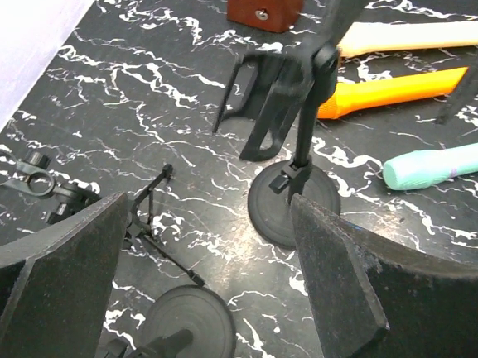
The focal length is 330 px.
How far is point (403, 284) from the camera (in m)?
0.062
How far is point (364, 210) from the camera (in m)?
0.402
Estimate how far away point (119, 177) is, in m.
0.467
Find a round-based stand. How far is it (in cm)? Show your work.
Position in the image: (190, 307)
Edge pixels: (145, 321), (233, 321)
Span in the image = 233 - 145 = 88 px
Real span ~ 10.4 cm
Depth = focal length * real span / span in the image = 330 * 10.4 / 88 = 39.0 cm
